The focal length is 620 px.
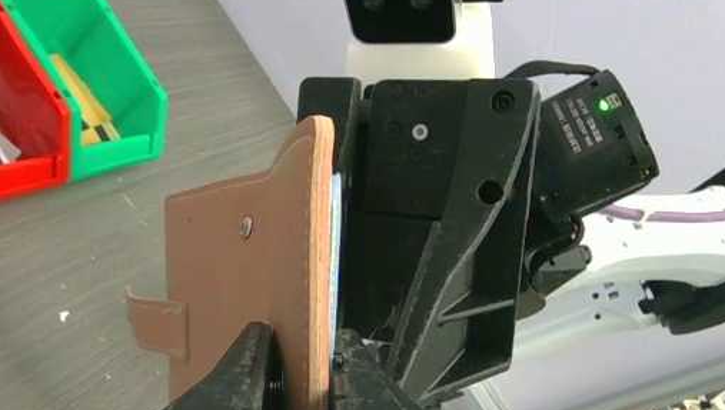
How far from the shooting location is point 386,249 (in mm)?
232

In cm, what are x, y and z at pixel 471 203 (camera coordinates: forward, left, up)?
(19.8, -3.3, 0.0)

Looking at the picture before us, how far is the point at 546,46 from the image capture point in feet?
2.65

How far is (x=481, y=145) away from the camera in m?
0.21

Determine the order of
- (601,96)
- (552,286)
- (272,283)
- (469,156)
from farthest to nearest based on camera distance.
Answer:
(552,286), (601,96), (469,156), (272,283)

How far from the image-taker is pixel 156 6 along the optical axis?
817 millimetres

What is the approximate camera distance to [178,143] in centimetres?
71.1

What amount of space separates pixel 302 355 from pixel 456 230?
0.301 ft

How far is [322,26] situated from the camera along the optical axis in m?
0.91

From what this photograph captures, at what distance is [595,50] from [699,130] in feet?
0.50

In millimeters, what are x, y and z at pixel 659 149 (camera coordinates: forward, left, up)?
(783, -355, 65)

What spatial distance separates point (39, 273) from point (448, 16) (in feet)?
1.37

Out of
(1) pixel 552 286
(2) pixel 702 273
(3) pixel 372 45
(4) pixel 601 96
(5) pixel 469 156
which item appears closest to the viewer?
(5) pixel 469 156

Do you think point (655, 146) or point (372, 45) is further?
point (655, 146)

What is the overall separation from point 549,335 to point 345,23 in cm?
54.3

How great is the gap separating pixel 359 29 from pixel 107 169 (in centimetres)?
40.7

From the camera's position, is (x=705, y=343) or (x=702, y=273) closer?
(x=702, y=273)

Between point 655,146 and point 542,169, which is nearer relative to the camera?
point 542,169

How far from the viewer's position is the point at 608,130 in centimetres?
29.1

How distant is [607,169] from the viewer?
0.29m

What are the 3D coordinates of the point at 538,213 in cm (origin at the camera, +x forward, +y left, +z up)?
(32.5, -8.9, -0.5)

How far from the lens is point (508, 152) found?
203mm

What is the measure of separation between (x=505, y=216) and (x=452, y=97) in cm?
4.6
